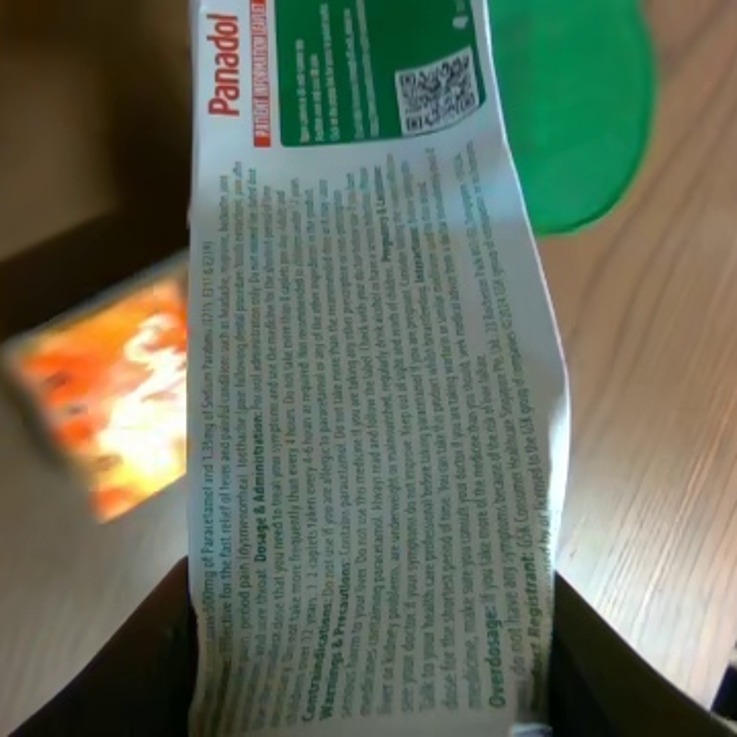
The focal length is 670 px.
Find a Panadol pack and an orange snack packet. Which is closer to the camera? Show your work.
Panadol pack: pixel (369, 408), depth ≈ 8.4 cm
Orange snack packet: pixel (105, 400), depth ≈ 17.7 cm
Depths: 8.4 < 17.7
Answer: Panadol pack
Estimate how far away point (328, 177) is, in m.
0.097
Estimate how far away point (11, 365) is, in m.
0.184
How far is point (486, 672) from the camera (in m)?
0.073
